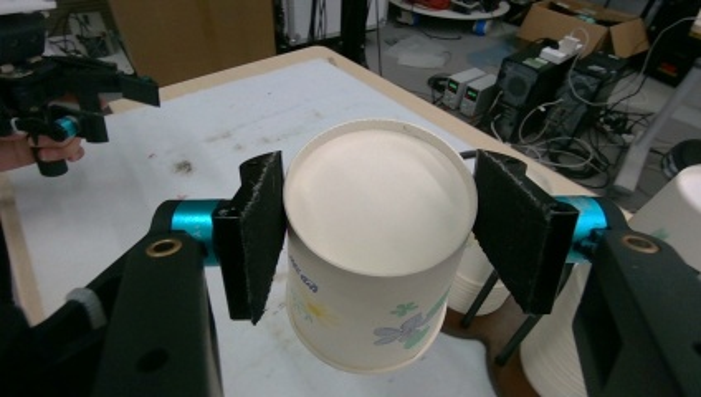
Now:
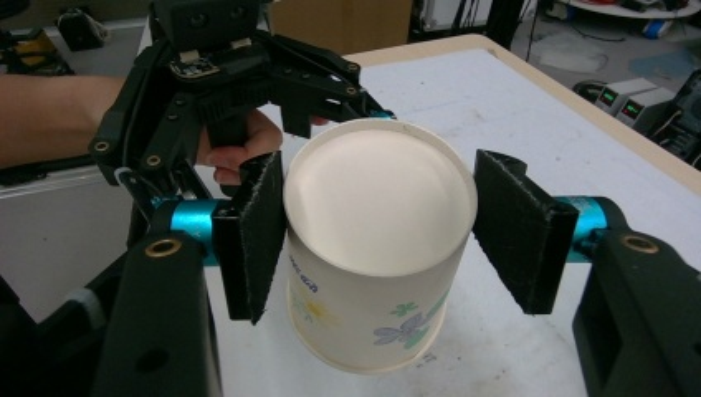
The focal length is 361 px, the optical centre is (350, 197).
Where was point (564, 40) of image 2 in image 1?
[415, 42]
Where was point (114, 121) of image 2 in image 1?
out of view
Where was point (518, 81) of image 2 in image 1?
[350, 82]
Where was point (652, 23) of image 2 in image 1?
[478, 23]
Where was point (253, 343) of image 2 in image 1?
hidden
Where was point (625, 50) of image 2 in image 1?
[463, 46]
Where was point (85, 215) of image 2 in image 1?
out of view
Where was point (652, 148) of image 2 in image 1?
[451, 120]
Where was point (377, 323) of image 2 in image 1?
moved
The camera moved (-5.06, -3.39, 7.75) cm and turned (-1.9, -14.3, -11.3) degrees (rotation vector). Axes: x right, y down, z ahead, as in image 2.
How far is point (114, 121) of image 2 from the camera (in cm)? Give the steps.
Match in image 1: out of view, so can't triangulate
Depth by eye ≈ 14.8 cm
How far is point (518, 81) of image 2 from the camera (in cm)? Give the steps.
Match in image 1: (350, 82)
Lens distortion: small
Without the rotation = (350, 82) rotated by (1.9, 14.3, 11.3) degrees = (467, 75)
Disparity in x = 467 - 518 = -51 px
Pixels from centre = 467 - 350 = 117 px
Depth = (focal length × move right - pixels from centre × move ahead) / disparity = (361 × (-5.06) - 117 × 7.75) / (-51) = (-1826.66 - 906.75) / (-51) = -2733.41 / (-51) = 53.6 cm
